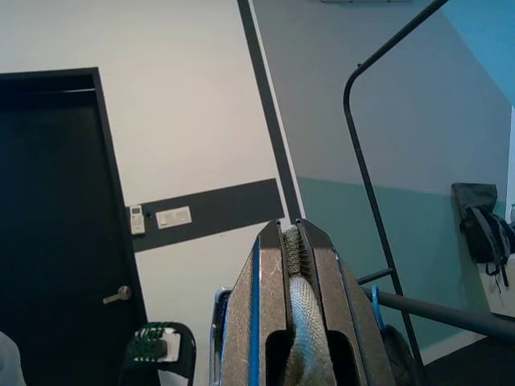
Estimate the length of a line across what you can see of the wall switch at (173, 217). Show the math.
True size ~ 14.9 cm
Edge pixels: (157, 221), (190, 214)
Size in pixels = sqrt((190 - 157)**2 + (221 - 214)**2) = 34 px
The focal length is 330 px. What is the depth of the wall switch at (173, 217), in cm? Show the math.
Depth = focal length * true size / size in pixels = 330 * 14.9 / 34 = 144.6 cm
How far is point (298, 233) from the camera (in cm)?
9.8
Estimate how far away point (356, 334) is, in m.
0.067
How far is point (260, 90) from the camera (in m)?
1.687
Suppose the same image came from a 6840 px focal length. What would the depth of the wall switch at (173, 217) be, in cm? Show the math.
Depth = focal length * true size / size in pixels = 6840 * 14.9 / 34 = 2997.5 cm
